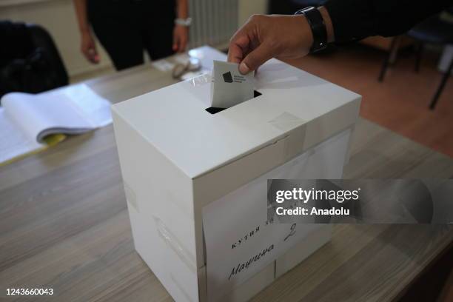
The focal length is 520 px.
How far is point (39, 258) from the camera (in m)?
0.938
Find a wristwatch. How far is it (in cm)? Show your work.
Position in the image: (315, 27)
Endpoints: (309, 7), (322, 49)
Size in the image = sqrt((322 - 309)^2 + (49 - 7)^2) = 44 px
Actual size: about 7.6 cm
Depth = focal length * actual size / size in the image = 520 * 7.6 / 44 = 89.8 cm
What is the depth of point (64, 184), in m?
1.105
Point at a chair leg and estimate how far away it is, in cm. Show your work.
Position in the image: (388, 58)
Endpoints: (379, 81), (398, 37)
Size in the image = sqrt((398 - 379)^2 + (81 - 37)^2) = 48 px
Actual size: about 27.0 cm
Depth = focal length * actual size / size in the image = 520 * 27.0 / 48 = 292.5 cm
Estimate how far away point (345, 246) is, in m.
0.958
